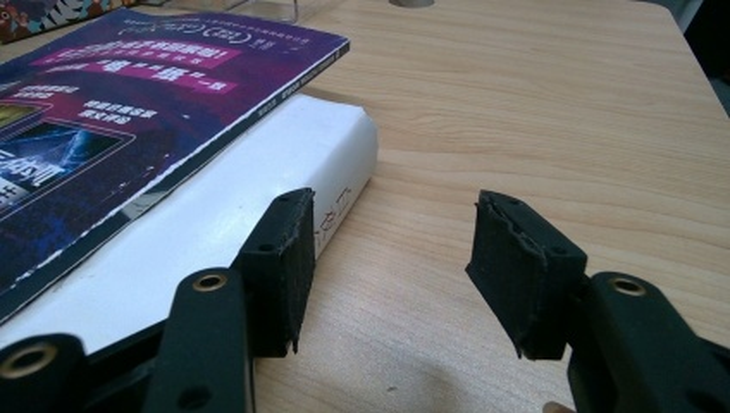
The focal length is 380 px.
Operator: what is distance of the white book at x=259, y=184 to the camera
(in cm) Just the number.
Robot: 13.0
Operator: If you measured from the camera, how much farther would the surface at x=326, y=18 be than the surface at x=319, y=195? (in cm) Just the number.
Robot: 22.4
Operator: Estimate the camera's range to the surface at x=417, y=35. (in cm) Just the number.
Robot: 33.0
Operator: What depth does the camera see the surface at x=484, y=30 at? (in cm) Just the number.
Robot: 33.8
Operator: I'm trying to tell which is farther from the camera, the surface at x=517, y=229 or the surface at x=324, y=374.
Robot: surface at x=324, y=374
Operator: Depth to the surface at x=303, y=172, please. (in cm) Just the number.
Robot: 13.5
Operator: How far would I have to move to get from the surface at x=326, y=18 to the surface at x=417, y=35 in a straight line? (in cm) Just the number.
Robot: 9.5
